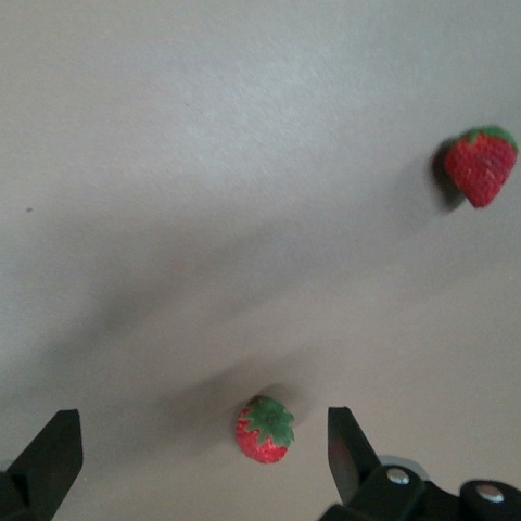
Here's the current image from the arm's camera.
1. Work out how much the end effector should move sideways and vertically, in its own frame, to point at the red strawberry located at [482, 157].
To line the gripper up with the red strawberry located at [482, 157] in its own frame, it should move 13.1 cm to the right and 10.5 cm up.
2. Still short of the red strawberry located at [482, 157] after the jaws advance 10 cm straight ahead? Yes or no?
no
